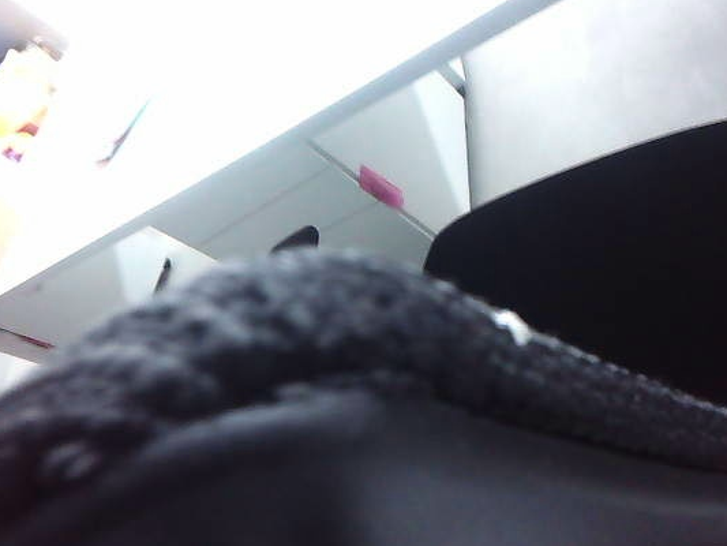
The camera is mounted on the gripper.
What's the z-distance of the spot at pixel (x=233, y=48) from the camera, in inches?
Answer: 31.1 in.
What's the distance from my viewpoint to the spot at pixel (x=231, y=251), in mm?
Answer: 1365 mm.
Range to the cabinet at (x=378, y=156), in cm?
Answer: 126.1 cm.
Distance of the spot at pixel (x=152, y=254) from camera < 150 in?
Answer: Yes.
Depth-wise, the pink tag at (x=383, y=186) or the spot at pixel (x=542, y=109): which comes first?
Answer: The pink tag at (x=383, y=186).
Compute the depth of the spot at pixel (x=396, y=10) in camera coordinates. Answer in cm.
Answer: 53.8 cm.
